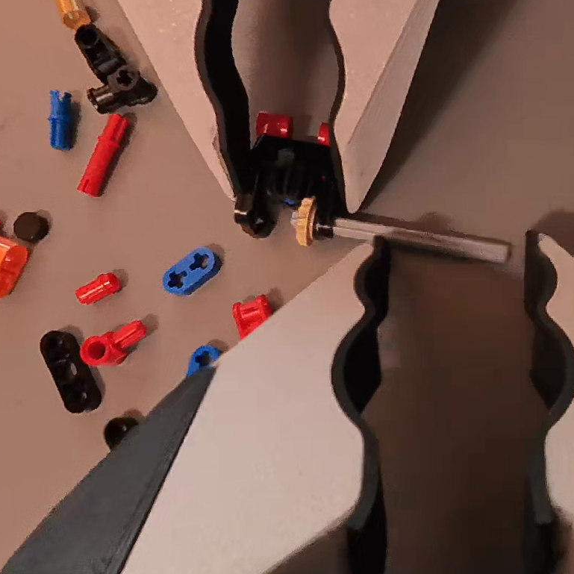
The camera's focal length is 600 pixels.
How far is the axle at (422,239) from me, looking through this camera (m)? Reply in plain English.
The axle at (422,239) lies at roughly 0.150 metres from the camera.
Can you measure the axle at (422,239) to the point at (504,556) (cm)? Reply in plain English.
Going straight from the axle at (422,239) to the point at (504,556) covers 8.1 centimetres.
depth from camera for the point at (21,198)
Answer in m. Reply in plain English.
The depth of the point at (21,198) is 0.197 metres.
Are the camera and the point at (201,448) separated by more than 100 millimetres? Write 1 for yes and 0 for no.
0
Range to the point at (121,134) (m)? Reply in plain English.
Along the camera's viewing axis, the point at (121,134) is 0.187 metres out.
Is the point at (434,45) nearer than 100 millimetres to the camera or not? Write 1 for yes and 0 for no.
0
